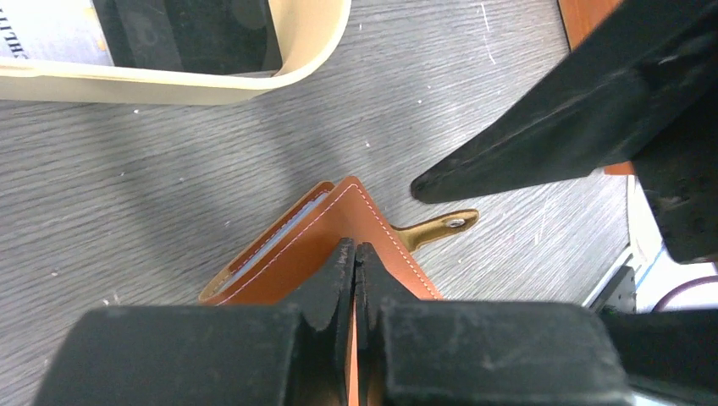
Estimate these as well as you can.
> Order point [349, 56] and point [20, 289] by distance to the camera: which is closest?
point [20, 289]
> Quick check: how far is point [128, 203] from point [349, 56]? Use cm. No need to be exact.
11
> How far does point [302, 382] lie from the point of view of this shot? Use cm. No need to be exact.
4
> Say the depth of point [50, 320]. Use cm. No need to be exact.
11
> So how far away from us is point [182, 183] in this picture? Use cm. No need to be exact.
13
> Could you estimate how far point [139, 58] is from the camera? Use cm. No need to be exact.
11
